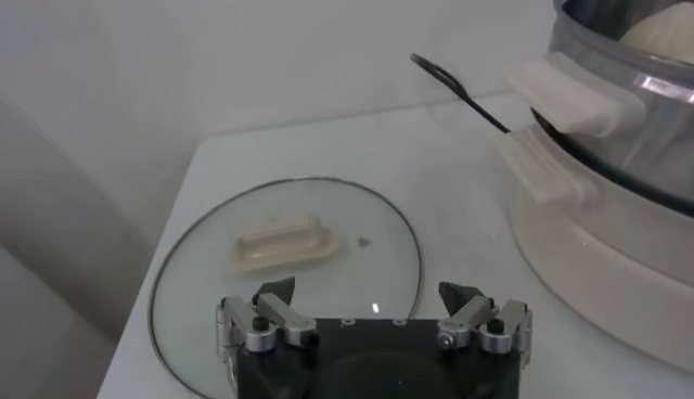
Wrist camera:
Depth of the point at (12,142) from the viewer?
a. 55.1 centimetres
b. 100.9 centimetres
a
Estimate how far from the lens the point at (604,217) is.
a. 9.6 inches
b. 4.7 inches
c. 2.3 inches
a
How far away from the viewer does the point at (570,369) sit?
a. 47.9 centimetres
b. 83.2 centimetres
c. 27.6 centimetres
c
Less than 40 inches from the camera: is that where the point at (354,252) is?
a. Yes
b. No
a
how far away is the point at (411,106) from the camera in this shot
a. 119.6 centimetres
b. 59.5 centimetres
b
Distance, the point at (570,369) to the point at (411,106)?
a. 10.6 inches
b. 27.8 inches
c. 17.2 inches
c
